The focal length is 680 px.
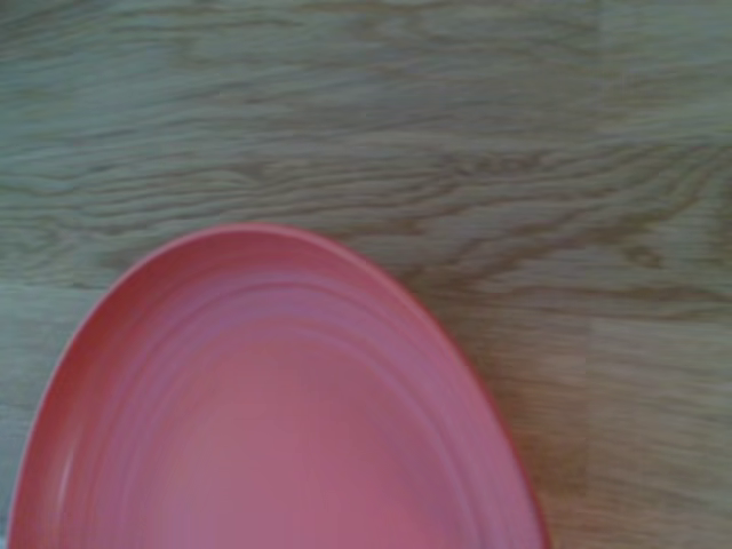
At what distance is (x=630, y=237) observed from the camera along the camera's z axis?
7.67 inches

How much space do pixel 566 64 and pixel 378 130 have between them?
0.207 feet

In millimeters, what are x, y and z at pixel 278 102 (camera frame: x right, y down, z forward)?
(-35, -64, 249)

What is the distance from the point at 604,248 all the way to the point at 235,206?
12.9cm

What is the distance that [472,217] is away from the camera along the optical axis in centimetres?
21.3

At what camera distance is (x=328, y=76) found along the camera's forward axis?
0.796 ft

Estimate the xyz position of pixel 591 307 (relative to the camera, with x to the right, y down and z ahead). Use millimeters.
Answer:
(62, 8, 196)

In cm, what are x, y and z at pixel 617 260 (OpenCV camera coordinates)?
(6.8, -0.5, 19.5)

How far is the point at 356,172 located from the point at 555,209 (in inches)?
2.67

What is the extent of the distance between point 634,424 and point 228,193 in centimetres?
15.6

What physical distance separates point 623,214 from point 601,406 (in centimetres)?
5.5

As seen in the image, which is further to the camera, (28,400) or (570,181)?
(28,400)

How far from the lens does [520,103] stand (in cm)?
21.3

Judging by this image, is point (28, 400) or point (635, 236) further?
point (28, 400)

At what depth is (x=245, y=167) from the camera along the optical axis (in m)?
0.250

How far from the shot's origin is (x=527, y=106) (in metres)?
0.212

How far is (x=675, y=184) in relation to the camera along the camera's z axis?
192 millimetres

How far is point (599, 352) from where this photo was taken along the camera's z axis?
0.636 feet

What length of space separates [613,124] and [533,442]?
0.095 m

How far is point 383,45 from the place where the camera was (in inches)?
9.29
